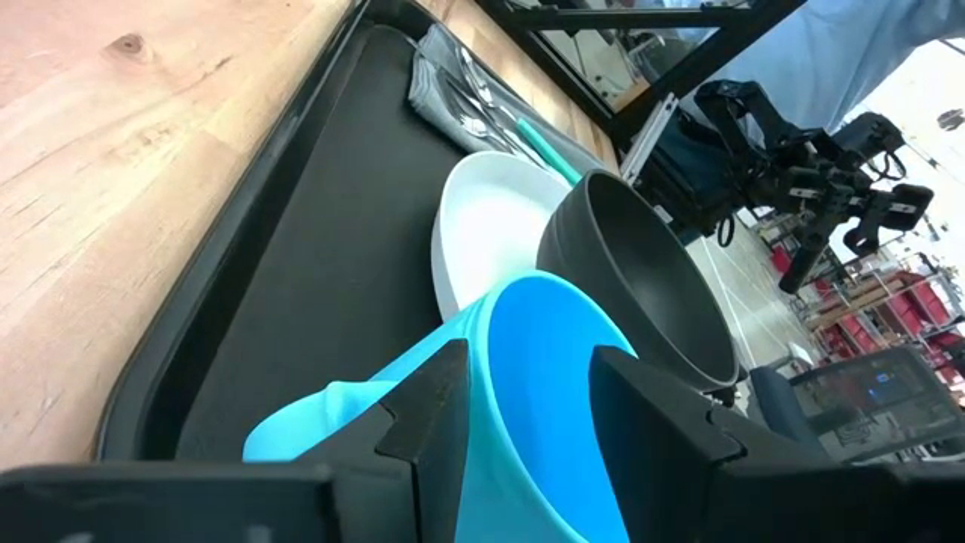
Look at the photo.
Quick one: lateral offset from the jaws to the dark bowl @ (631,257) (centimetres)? right by 9.7cm
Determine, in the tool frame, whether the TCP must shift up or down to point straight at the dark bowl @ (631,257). down
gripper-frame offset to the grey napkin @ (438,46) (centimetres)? left by 4.6cm, up by 9.2cm, forward by 28.6cm
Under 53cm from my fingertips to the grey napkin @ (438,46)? yes
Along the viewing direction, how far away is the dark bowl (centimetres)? about 36.7cm
